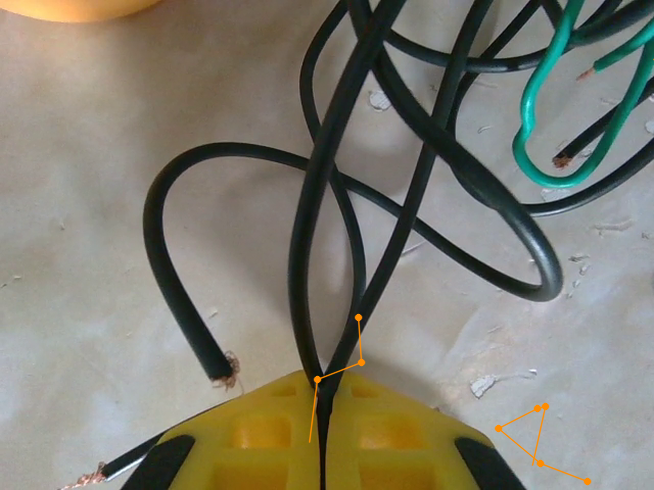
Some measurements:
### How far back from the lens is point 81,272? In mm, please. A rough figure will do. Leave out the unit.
100

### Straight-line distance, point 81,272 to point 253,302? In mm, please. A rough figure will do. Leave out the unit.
44

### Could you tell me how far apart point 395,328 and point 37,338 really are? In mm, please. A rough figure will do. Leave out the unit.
89

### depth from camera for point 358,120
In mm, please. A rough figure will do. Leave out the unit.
108

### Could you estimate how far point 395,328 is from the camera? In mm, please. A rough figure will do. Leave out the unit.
104

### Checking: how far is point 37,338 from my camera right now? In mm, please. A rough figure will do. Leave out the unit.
97

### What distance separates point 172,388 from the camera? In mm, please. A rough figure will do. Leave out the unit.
99

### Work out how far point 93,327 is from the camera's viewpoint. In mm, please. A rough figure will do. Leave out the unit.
99

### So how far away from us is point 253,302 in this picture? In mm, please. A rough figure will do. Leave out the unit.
102

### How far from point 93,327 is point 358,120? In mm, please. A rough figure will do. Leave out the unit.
86

